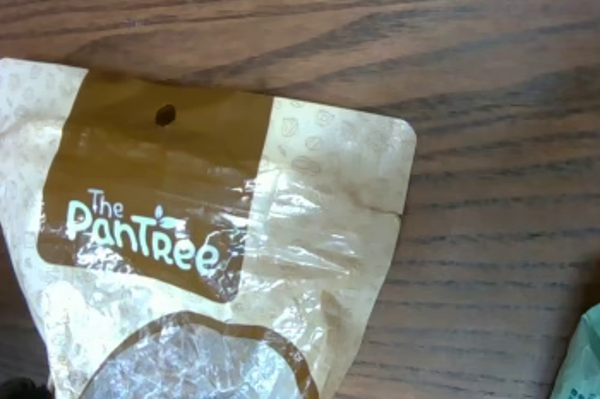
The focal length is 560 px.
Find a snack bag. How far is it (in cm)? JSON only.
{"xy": [199, 202], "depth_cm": 16.9}
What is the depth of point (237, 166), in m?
0.167
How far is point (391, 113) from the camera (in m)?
0.164
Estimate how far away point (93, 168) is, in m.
0.176
